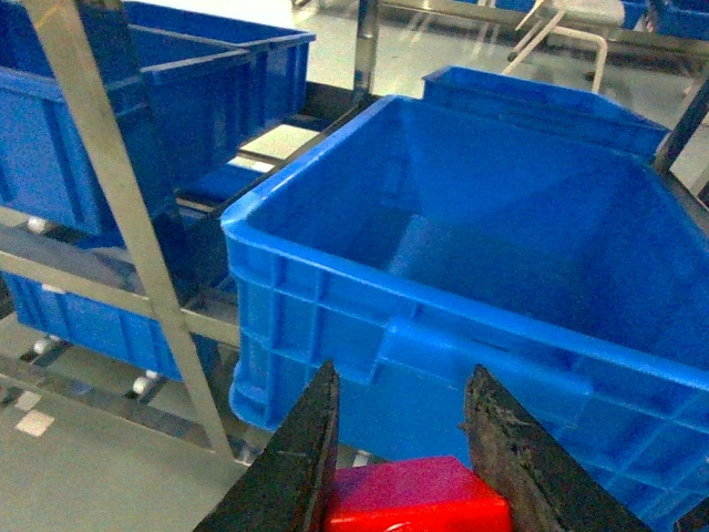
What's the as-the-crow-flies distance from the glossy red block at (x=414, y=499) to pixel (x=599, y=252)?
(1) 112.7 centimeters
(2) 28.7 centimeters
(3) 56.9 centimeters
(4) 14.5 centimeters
(3) 56.9 centimeters
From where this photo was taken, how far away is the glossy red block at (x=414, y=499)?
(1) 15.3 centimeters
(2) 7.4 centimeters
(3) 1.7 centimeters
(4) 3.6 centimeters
(2) 7.4 centimeters
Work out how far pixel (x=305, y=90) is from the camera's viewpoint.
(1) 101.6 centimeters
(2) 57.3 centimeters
(1) 101.6 centimeters
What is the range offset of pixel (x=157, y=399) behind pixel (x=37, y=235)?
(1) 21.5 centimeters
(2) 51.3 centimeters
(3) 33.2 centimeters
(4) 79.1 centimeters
(2) 51.3 centimeters
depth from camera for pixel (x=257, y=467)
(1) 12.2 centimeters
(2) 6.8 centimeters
(2) 6.8 centimeters
